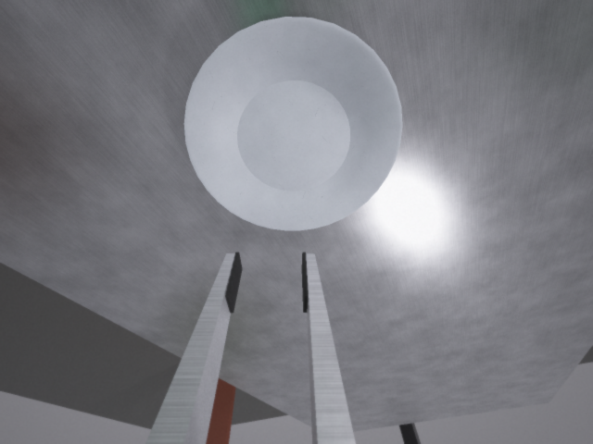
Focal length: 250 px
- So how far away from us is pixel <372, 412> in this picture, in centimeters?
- ~92.9 cm
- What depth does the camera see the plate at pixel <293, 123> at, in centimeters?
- ~24.0 cm
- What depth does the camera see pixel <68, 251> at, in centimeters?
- ~34.0 cm
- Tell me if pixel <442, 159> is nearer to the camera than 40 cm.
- yes
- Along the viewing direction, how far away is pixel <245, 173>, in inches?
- ~10.6 in
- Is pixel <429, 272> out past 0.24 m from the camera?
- yes
